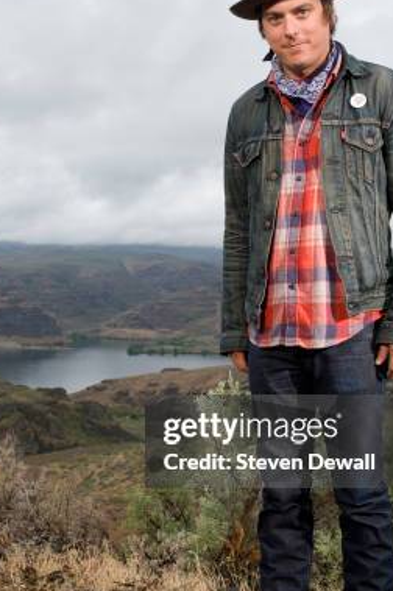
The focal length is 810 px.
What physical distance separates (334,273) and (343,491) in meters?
0.80

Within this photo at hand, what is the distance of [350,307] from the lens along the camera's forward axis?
2.89 m

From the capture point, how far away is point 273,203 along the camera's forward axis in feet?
10.1

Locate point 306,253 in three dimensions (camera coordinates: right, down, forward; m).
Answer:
(0.41, -0.16, 3.00)

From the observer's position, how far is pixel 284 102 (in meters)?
3.12

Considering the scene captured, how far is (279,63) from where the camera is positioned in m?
3.16

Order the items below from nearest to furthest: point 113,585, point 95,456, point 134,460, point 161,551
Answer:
point 113,585 → point 161,551 → point 134,460 → point 95,456

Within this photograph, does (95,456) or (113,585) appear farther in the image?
(95,456)

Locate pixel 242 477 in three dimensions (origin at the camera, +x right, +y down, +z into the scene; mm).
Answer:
(369, 1456, 6447)

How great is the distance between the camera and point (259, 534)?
317 cm

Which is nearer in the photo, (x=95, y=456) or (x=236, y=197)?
(x=236, y=197)

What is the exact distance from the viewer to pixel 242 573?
5.08 meters

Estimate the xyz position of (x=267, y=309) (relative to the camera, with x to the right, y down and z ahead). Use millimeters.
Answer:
(272, 53, 3071)

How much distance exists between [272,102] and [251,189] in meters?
0.35

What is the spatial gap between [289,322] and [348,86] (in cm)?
92

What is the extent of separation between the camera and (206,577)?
470cm

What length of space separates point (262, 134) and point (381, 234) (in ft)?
1.99

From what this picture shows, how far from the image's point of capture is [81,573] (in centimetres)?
479

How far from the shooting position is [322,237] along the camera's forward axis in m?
2.98

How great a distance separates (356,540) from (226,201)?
1469 millimetres

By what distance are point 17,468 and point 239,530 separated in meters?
2.99

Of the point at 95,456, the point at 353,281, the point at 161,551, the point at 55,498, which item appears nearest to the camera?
the point at 353,281
